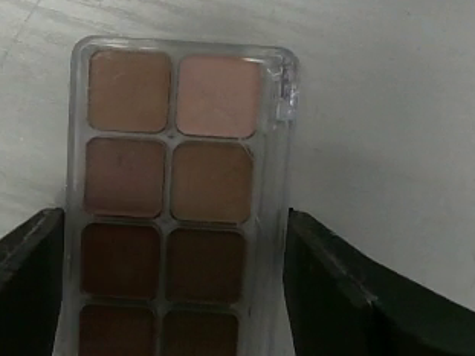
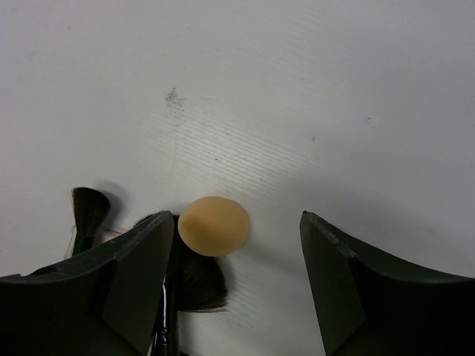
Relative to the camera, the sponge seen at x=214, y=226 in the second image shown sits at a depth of 18.6 cm.
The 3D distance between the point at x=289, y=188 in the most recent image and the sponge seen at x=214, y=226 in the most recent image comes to 6.0 cm.
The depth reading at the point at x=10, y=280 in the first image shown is 9.9 cm.
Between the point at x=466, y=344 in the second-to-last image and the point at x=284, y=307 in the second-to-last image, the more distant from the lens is the point at x=284, y=307 in the second-to-last image.
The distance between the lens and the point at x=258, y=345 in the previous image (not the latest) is 15.3 cm.
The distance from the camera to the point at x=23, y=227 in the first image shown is 12.8 cm.
